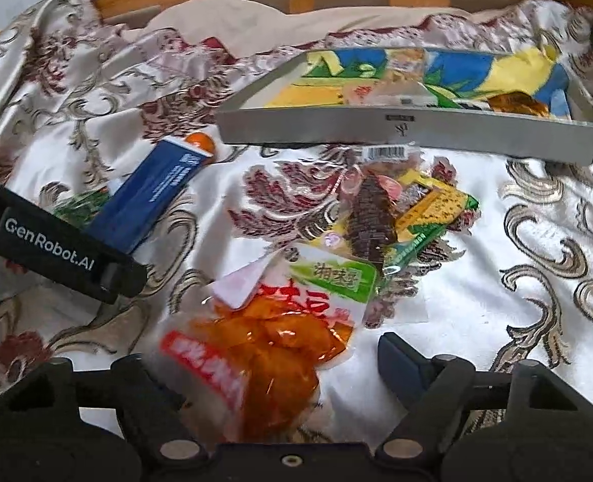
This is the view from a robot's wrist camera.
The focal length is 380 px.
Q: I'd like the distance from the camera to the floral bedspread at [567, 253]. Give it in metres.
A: about 0.19 m
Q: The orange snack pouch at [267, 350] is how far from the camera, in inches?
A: about 6 in
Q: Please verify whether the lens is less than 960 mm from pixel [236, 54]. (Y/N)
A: Y
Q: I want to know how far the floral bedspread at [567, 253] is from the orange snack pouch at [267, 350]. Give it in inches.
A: about 7 in
